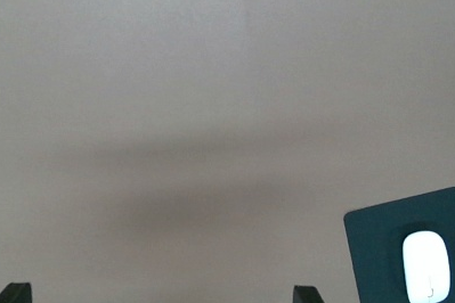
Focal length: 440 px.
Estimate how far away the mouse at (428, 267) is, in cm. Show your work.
Physical size: about 6.1 cm
Edge pixels: (404, 270), (449, 265)
Apparent size = sqrt((449 - 404)^2 + (270 - 265)^2) = 45 px
Depth = focal length * physical size / apparent size = 440 * 6.1 / 45 = 59.6 cm
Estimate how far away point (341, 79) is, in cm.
56.7
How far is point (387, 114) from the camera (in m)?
0.575
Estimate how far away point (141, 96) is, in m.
0.576
